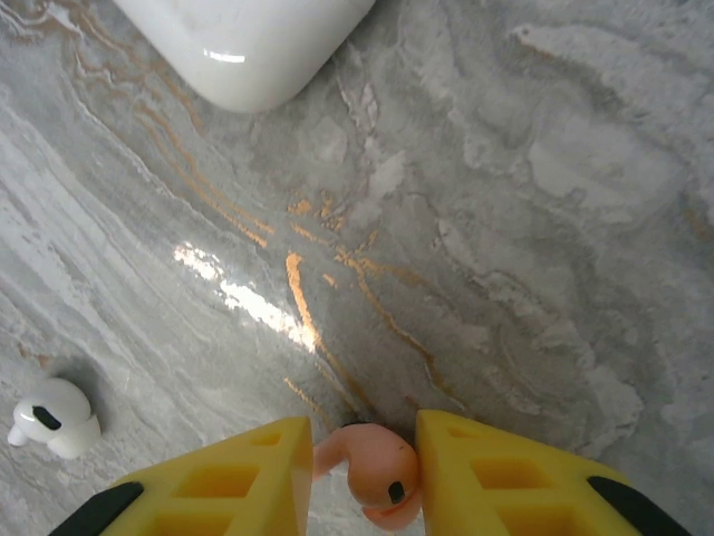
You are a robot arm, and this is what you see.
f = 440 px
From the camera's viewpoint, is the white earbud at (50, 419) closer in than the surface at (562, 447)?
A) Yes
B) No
B
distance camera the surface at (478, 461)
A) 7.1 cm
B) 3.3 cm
A
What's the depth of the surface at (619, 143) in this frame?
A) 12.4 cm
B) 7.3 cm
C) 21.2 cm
B
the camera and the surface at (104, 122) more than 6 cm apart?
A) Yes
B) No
A
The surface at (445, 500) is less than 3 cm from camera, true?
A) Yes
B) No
B
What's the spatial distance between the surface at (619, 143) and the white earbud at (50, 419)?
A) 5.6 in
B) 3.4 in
A
